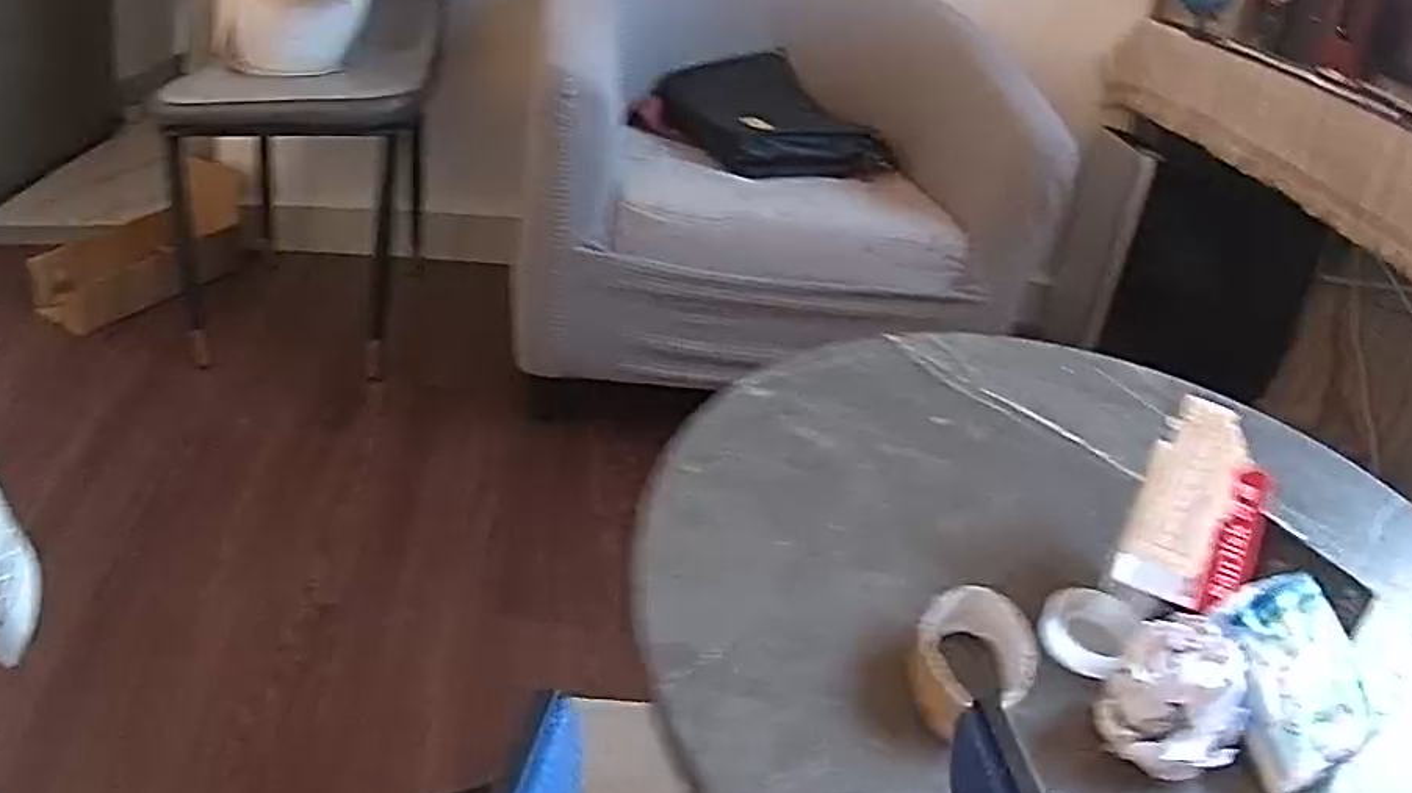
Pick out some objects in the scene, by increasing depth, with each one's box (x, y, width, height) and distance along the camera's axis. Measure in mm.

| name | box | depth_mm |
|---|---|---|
| crumpled paper ball | [1093, 613, 156, 167] | 291 |
| red and white box | [1108, 396, 162, 214] | 330 |
| beige tape roll | [908, 585, 130, 156] | 341 |
| white tape roll | [1038, 587, 103, 93] | 357 |
| black bag | [656, 52, 239, 126] | 1380 |

